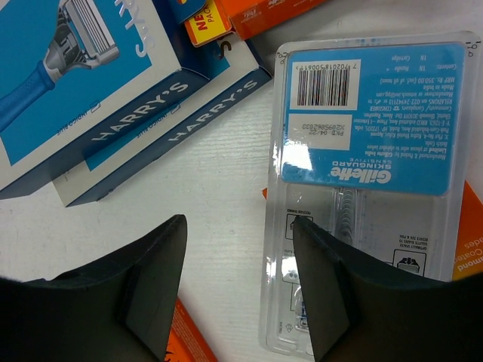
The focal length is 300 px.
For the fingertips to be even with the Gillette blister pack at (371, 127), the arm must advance 3.6cm.
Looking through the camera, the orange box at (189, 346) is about 23.0cm away.
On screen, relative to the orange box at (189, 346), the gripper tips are higher.
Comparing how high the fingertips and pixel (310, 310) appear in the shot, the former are higher.
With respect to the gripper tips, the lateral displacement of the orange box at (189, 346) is 3.7cm left.
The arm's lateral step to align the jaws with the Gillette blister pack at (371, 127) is 7.0cm right.
